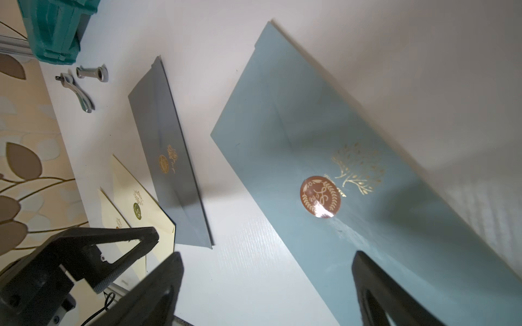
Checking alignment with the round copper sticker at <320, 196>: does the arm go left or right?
Right.
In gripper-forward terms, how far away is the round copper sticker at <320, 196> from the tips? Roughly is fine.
5 cm.
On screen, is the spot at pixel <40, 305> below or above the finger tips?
Below.
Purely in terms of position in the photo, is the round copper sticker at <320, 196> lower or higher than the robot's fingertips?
Higher.
